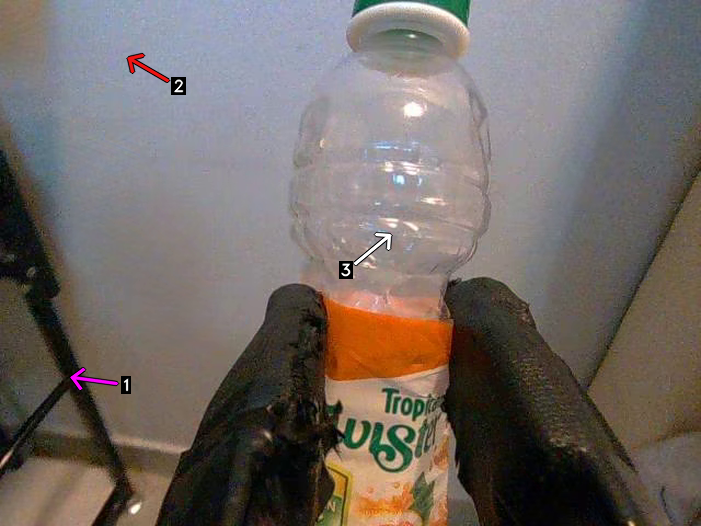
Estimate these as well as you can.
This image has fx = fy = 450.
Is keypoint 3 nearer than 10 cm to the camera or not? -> Yes
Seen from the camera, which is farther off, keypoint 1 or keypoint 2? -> Keypoint 1
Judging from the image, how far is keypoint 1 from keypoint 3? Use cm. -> 67.7 cm
